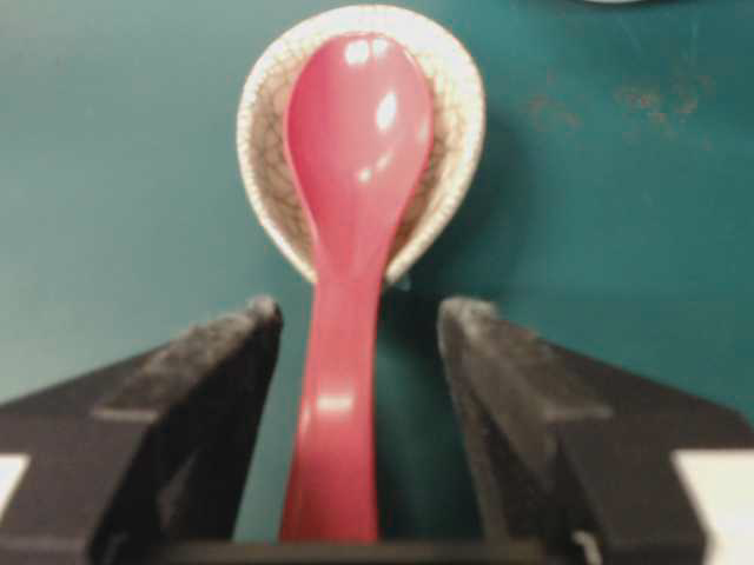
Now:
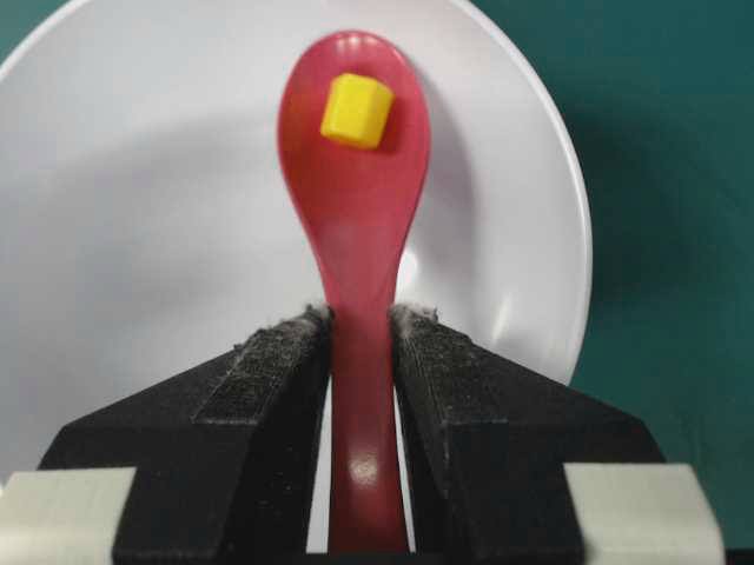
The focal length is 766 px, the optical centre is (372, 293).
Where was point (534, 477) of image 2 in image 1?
on the gripper
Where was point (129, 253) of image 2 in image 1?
out of view
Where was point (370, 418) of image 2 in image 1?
moved
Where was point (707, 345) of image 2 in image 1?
out of view
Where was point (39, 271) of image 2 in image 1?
out of view
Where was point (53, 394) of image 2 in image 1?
out of view
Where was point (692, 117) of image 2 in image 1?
out of view
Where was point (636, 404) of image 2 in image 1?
out of view
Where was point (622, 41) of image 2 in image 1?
out of view
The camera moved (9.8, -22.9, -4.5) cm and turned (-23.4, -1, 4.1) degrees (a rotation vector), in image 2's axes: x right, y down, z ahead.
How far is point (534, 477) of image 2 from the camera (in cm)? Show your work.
Match in image 1: it moves with the camera, so can't triangulate
Depth by eye ~ 7.8 cm
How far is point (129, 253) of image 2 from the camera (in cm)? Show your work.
Match in image 1: out of view, so can't triangulate
Depth by eye ~ 21.7 cm
